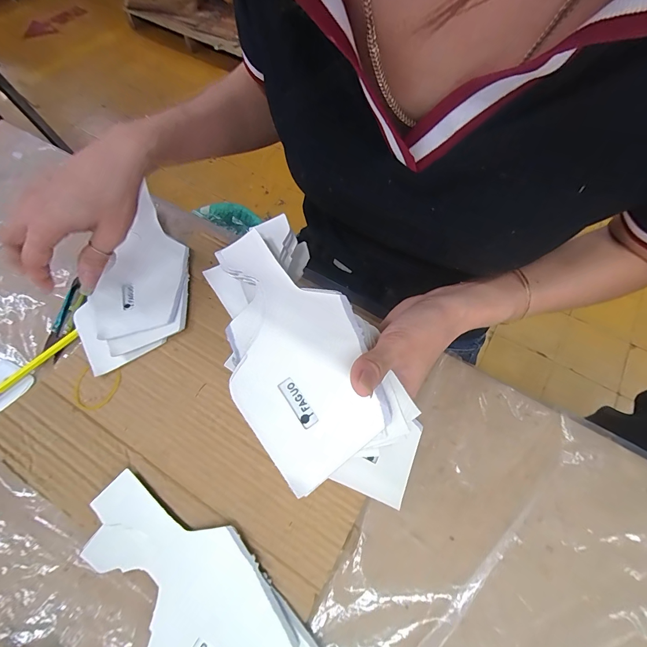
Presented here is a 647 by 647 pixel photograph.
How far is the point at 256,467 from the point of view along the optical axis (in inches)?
11.48

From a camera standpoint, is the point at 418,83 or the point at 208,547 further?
the point at 208,547

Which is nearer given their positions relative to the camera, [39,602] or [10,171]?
[39,602]

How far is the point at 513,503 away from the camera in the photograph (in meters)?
0.278

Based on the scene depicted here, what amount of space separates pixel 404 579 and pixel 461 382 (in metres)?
0.169

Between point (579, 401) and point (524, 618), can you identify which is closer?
point (524, 618)

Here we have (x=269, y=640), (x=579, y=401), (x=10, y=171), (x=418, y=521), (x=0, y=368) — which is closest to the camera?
(x=269, y=640)

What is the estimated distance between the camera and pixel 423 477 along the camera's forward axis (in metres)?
0.290

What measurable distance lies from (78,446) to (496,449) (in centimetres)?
36.6

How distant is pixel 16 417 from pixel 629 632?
516 mm

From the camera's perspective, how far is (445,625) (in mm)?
239

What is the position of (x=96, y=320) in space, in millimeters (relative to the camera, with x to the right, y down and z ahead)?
(-223, -3, 333)

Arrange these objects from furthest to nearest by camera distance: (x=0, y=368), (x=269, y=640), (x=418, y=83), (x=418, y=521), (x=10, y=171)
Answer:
1. (x=10, y=171)
2. (x=0, y=368)
3. (x=418, y=521)
4. (x=269, y=640)
5. (x=418, y=83)

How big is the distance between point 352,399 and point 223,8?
2445 millimetres

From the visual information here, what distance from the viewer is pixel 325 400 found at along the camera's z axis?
0.217 m

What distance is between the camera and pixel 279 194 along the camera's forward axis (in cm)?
144.6

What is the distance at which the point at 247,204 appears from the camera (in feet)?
4.644

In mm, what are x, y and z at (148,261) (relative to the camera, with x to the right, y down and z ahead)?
(-197, -69, 381)

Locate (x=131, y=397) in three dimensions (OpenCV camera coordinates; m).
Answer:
(-0.180, 0.070, 0.318)

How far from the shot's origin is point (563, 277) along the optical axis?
0.276 metres

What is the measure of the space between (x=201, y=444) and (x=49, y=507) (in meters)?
0.125

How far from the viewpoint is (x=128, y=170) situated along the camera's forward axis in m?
0.275

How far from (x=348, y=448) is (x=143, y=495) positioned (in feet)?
0.623
